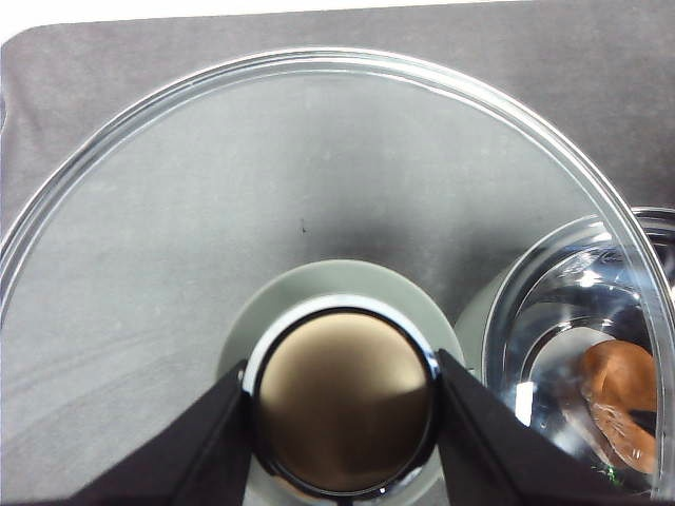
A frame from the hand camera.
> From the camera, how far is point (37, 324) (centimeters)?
44 cm
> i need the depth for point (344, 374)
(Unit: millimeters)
108 mm
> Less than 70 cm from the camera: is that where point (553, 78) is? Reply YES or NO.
YES
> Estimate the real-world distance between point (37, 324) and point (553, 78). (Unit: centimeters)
59 cm
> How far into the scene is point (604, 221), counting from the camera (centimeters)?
17 cm
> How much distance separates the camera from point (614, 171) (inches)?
20 in
